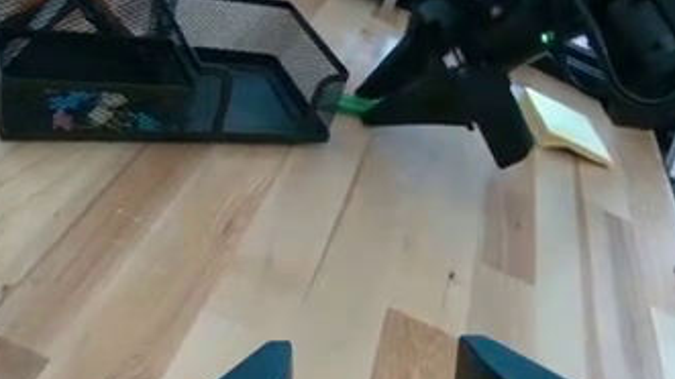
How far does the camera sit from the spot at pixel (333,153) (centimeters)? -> 45.9 centimeters
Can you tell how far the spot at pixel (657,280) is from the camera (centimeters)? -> 48.1 centimeters
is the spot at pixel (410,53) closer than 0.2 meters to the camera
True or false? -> False
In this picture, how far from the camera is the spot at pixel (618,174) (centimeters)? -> 59.8 centimeters
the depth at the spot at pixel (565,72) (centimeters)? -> 70.5 centimeters
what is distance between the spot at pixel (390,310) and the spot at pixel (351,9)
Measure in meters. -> 0.393 meters
